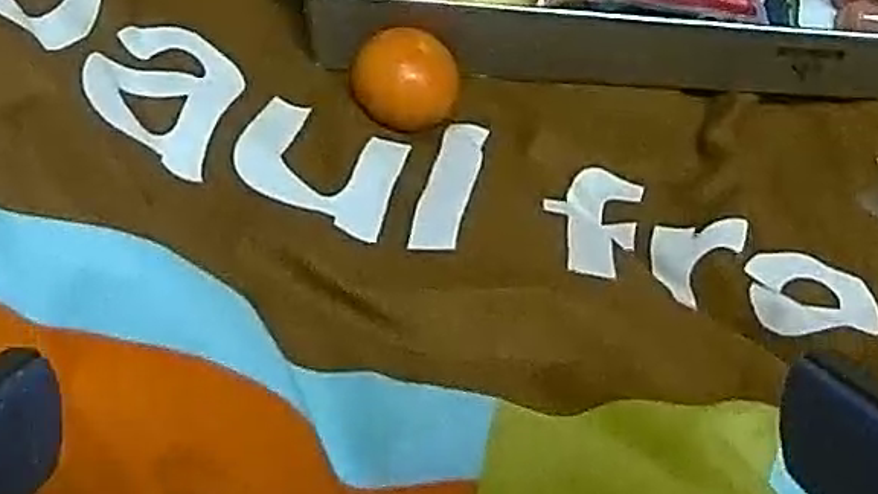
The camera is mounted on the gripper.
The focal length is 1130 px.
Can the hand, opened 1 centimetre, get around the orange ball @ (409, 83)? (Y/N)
N.

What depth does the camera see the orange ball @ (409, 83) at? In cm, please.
Around 34.0 centimetres.

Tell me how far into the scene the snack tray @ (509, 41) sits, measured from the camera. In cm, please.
Around 36.0 centimetres.

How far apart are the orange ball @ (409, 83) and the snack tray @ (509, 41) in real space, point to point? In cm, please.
Around 4.0 centimetres.

